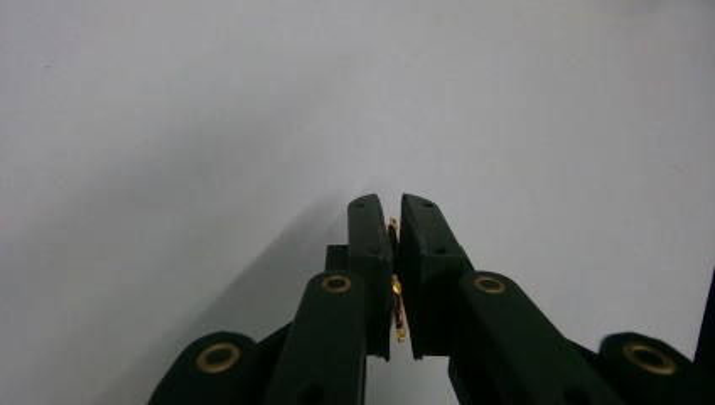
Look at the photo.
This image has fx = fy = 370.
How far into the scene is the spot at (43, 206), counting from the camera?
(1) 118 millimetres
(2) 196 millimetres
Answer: 1
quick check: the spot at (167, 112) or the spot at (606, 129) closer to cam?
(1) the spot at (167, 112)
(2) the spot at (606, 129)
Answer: 1
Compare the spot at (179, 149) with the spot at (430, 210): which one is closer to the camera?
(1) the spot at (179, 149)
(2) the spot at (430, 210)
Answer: 2
